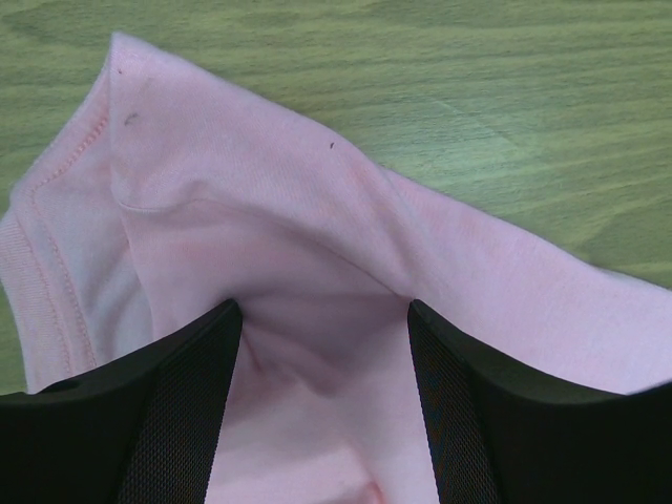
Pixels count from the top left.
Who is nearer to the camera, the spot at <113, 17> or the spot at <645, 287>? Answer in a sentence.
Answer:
The spot at <113, 17> is the nearer one.
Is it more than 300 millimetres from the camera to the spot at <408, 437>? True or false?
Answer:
false
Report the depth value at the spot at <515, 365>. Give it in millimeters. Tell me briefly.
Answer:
Approximately 86 millimetres.
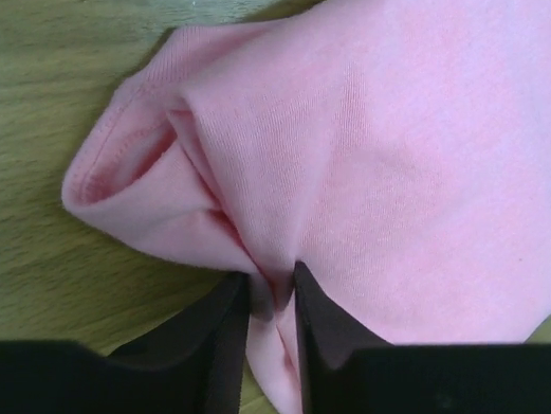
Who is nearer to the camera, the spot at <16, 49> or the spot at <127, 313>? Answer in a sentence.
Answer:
The spot at <16, 49> is the nearer one.
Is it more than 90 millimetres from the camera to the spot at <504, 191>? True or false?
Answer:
true
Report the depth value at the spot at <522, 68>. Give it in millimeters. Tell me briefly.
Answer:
Approximately 152 millimetres.
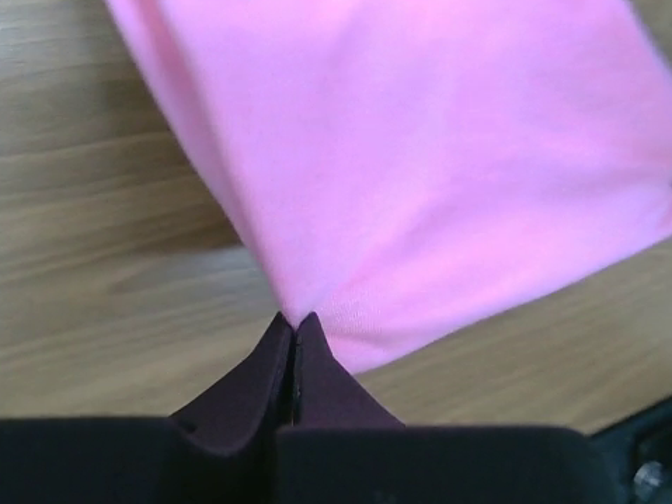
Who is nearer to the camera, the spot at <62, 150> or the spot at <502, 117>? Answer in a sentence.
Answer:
The spot at <62, 150> is the nearer one.
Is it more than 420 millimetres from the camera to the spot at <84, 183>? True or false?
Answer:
false
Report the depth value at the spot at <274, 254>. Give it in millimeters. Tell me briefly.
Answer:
Approximately 159 millimetres.
